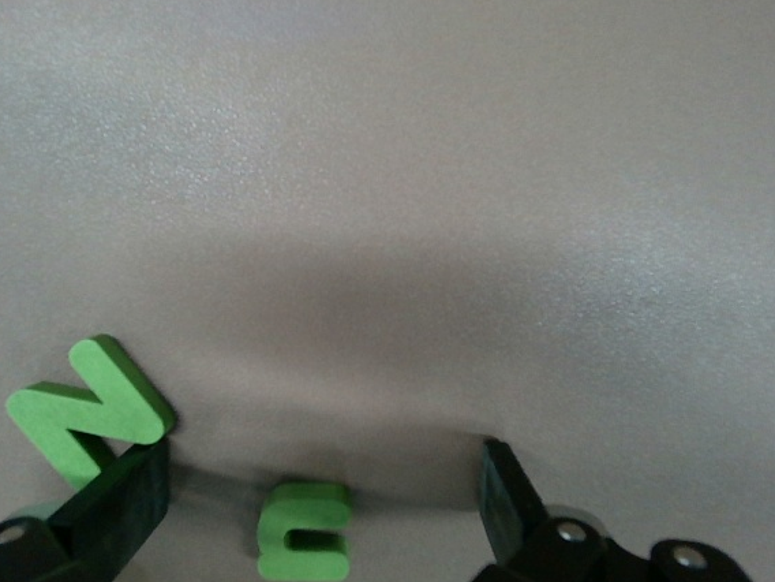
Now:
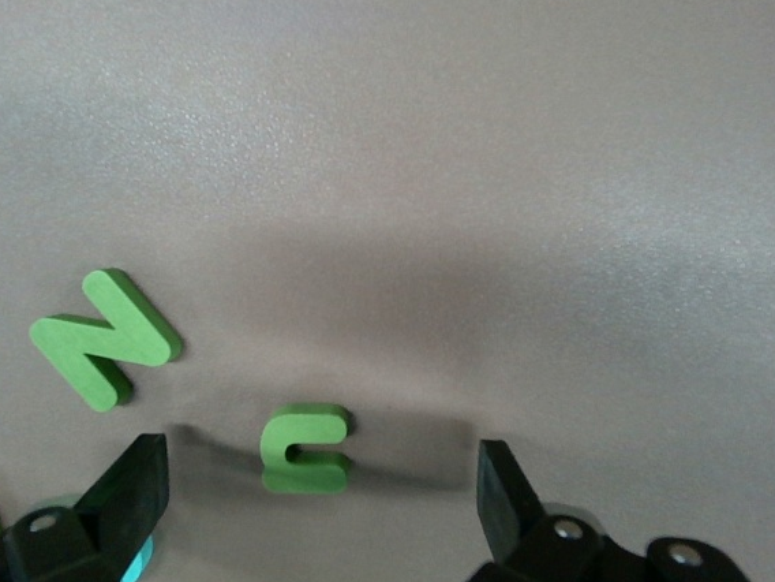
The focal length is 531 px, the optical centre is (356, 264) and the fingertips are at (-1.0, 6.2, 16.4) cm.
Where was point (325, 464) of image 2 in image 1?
[326, 550]
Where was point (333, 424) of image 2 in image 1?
[336, 509]
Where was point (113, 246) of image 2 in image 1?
[102, 306]
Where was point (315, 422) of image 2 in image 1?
[317, 507]
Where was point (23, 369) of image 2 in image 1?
out of view
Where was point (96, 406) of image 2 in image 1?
[77, 486]
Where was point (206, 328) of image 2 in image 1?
[202, 396]
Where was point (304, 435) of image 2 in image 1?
[305, 520]
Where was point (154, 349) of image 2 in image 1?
[146, 425]
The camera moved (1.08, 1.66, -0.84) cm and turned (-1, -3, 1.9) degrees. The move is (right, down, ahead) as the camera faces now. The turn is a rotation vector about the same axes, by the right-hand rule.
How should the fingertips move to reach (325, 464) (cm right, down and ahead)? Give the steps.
Same point in image 1: (326, 550)
Lens distortion: small
With the camera's turn undone = (326, 550) rotated by (1, 3, -1.9) degrees = (363, 538)
Shift in y = 538 - 464 = 74 px
Pixels from centre = 538 - 264 = 274 px
Depth = (focal length * move down - pixels from centre * move ahead) / shift = (531 * 1.66 - 274 * (-0.84)) / 74 = (881.46 - (-230.16)) / 74 = 1111.62 / 74 = 15.0 cm
Right of the camera = (x - centre x) * depth / focal length = (325 - 356) * 15.0 / 531 = -0.9 cm
Down from the camera = (y - centre y) * depth / focal length = (464 - 264) * 15.0 / 531 = 5.6 cm
From the fingertips = (right, down, depth) - fingertips = (-0.9, 5.6, 15.0) - (-1.0, 6.2, 16.4) = (0.1, -0.6, -1.4) cm
If I closed now, would that point be between the fingertips? yes
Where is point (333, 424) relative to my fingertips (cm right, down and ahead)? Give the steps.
Same point in image 1: (336, 509)
Lens distortion: small
With the camera's turn undone = (336, 509) rotated by (1, 3, -1.9) degrees = (372, 498)
Shift in y = 498 - 424 = 74 px
Pixels from centre = 498 - 264 = 234 px
Depth = (focal length * move down - pixels from centre * move ahead) / shift = (531 * 1.66 - 234 * (-0.84)) / 74 = (881.46 - (-196.56)) / 74 = 1078.02 / 74 = 14.6 cm
Right of the camera = (x - centre x) * depth / focal length = (333 - 356) * 14.6 / 531 = -0.6 cm
Down from the camera = (y - centre y) * depth / focal length = (424 - 264) * 14.6 / 531 = 4.4 cm
From the fingertips = (right, down, depth) - fingertips = (-0.6, 4.4, 14.6) - (-1.0, 6.2, 16.4) = (0.4, -1.8, -1.8) cm
If I closed now, would that point be between the fingertips? no
